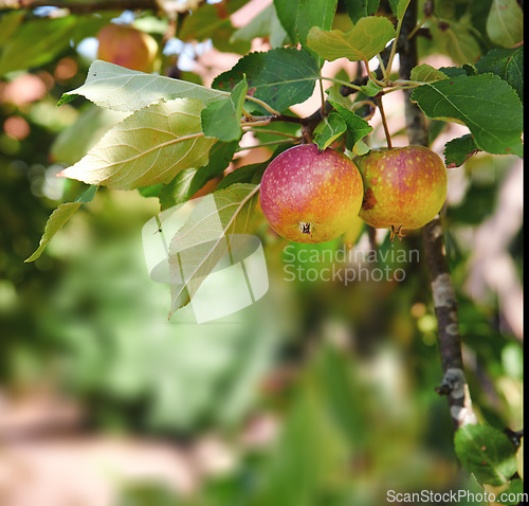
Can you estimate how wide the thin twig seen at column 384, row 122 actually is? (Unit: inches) 0.1
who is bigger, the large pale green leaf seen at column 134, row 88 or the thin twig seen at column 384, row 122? large pale green leaf
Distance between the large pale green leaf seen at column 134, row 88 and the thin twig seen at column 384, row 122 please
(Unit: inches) 5.8
